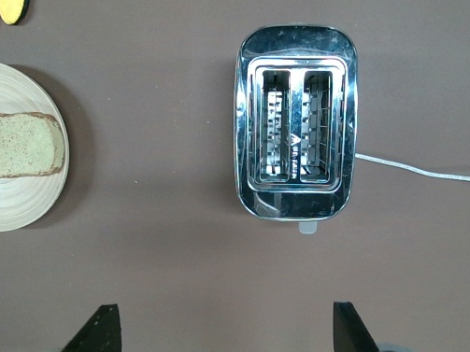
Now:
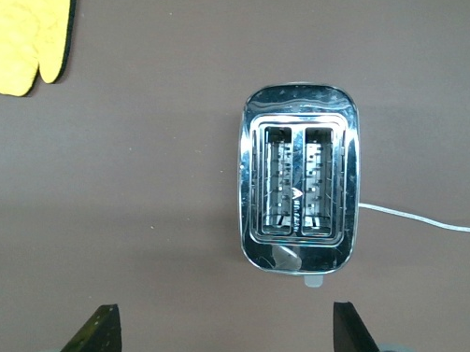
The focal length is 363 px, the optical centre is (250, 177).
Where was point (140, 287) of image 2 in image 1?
[126, 243]
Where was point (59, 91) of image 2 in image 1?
[22, 33]
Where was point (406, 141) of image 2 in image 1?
[395, 90]
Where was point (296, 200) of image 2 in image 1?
[295, 146]
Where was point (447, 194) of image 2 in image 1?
[431, 143]
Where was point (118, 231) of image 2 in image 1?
[99, 186]
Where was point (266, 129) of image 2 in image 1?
[263, 73]
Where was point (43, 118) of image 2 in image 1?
[6, 64]
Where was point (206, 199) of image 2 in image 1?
[193, 151]
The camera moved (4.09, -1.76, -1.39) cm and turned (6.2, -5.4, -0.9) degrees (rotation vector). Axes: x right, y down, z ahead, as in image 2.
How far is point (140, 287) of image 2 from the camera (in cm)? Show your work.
Match in image 1: (126, 243)
Lens distortion: small
Without the rotation = (126, 243) rotated by (-6.2, 5.4, 0.9) degrees = (159, 280)
Disparity in x = 159 - 140 = 19 px
Pixels from centre = 159 - 250 = -91 px
Depth = (focal length * move right - pixels from centre * move ahead) / disparity = (363 * 4.09 - (-91) * (-1.39)) / 19 = (1484.67 - 126.49) / 19 = 1358.18 / 19 = 71.5 cm
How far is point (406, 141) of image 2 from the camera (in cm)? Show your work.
Match in image 1: (395, 90)
Lens distortion: small
Without the rotation = (395, 90) rotated by (-6.2, 5.4, 0.9) degrees = (434, 130)
Disparity in x = 434 - 406 = 28 px
Pixels from centre = 434 - 250 = 184 px
Depth = (focal length * move right - pixels from centre * move ahead) / disparity = (363 * 4.09 - 184 * (-1.39)) / 28 = (1484.67 - (-255.76)) / 28 = 1740.43 / 28 = 62.2 cm
